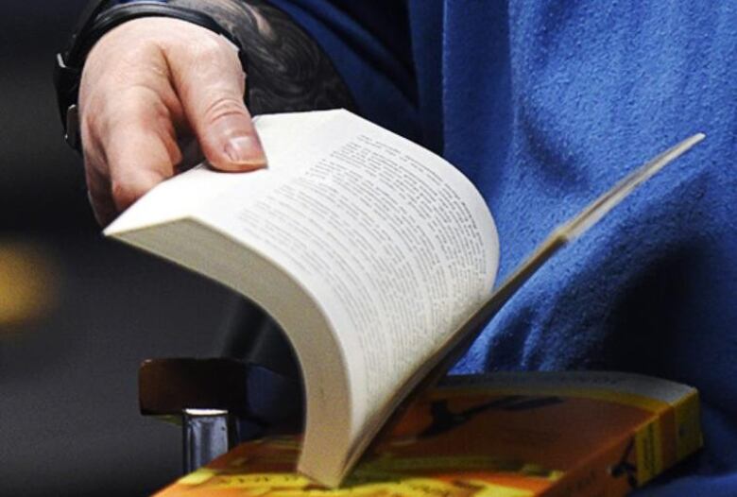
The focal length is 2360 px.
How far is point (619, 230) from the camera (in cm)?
116.8
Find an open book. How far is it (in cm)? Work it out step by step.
Pixel: (347, 262)
Edge pixels: (129, 210), (503, 299)
Size in pixels = √((503 - 129)² + (299 - 210)²) = 384 px
Real size ≈ 16.5 cm
Depth = focal length · real size / size in pixels = 2360 · 16.5 / 384 = 101.4 cm
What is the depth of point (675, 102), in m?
1.157
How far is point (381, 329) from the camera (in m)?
1.003
